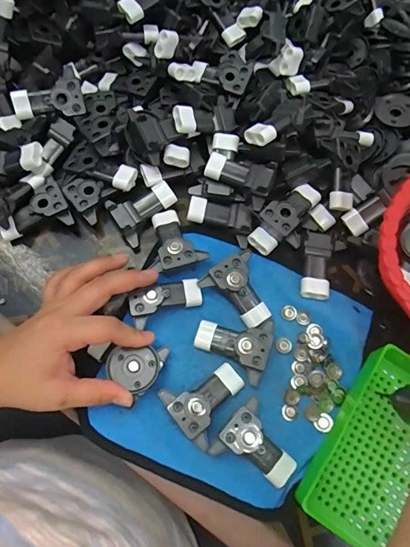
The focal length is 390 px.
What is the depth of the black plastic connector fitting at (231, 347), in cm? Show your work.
Endpoints: (193, 345), (272, 345)
Actual span ≈ 7.0 cm
Apparent span = 272 - 193 = 79 px
Depth = focal length * actual span / apparent span = 390 * 7.0 / 79 = 34.6 cm
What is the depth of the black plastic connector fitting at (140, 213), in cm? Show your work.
Endpoints: (118, 230), (176, 198)
Actual span ≈ 6.5 cm
Apparent span = sqrt((176 - 118)^2 + (230 - 198)^2) = 66 px
Depth = focal length * actual span / apparent span = 390 * 6.5 / 66 = 38.4 cm
